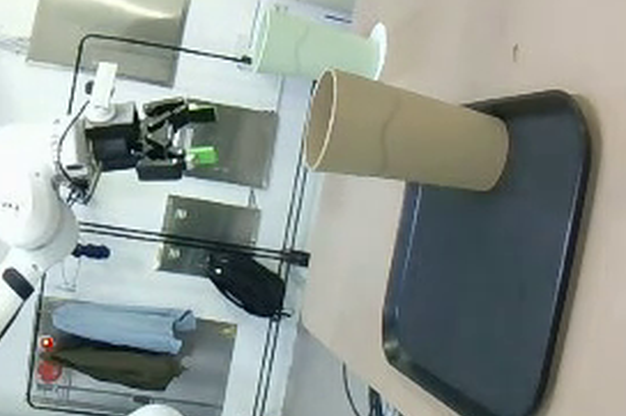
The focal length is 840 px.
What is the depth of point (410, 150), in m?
0.647
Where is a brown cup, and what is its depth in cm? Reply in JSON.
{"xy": [378, 129], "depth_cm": 63.2}
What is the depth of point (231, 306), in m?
4.558
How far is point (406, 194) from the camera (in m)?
0.868
